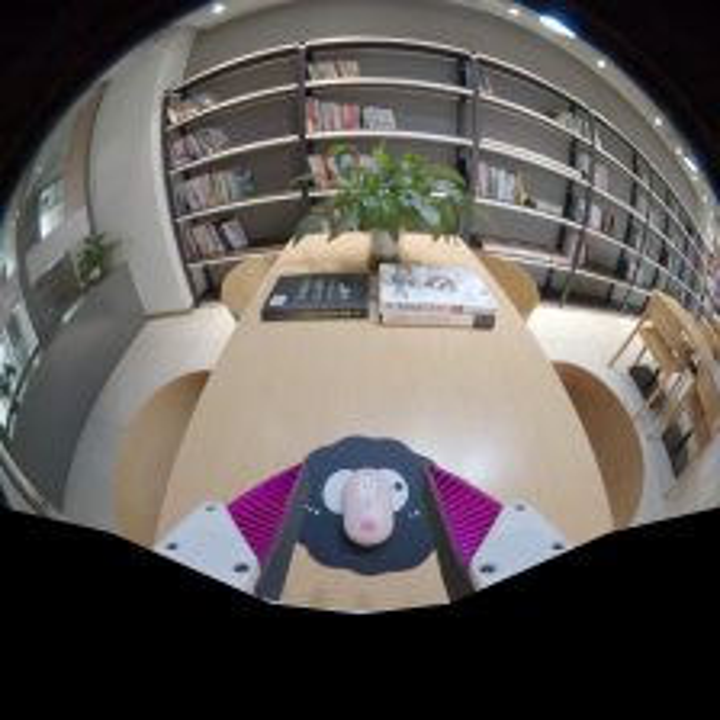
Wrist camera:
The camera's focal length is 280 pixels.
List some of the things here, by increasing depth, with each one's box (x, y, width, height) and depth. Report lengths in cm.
1. black mouse pad: [299, 437, 135, 138], 29.7 cm
2. pink computer mouse: [344, 469, 51, 77], 29.9 cm
3. wooden table: [158, 235, 453, 376], 43.4 cm
4. wooden chair: [112, 373, 97, 173], 44.5 cm
5. white book: [379, 312, 116, 16], 60.0 cm
6. green potted plant: [292, 141, 203, 119], 60.1 cm
7. white book: [379, 264, 119, 51], 62.1 cm
8. black book: [260, 273, 110, 48], 65.3 cm
9. wooden chair: [476, 251, 64, 67], 88.9 cm
10. wooden chair: [222, 254, 54, 64], 94.3 cm
11. white book: [222, 219, 26, 32], 188.8 cm

